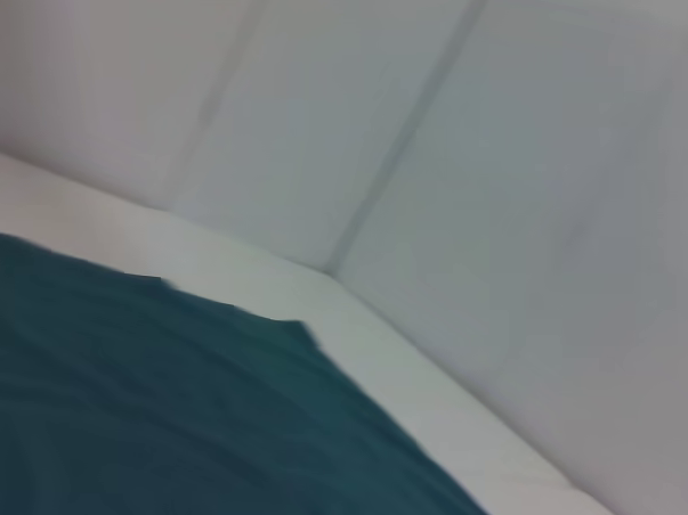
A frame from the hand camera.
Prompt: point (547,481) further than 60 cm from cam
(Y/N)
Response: Y

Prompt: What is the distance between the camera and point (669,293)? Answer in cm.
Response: 93.4

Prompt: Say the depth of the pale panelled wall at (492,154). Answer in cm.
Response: 117.3

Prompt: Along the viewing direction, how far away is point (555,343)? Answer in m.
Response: 1.017

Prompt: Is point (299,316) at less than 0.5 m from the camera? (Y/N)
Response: N

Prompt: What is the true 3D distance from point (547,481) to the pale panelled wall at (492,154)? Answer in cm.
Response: 54.5

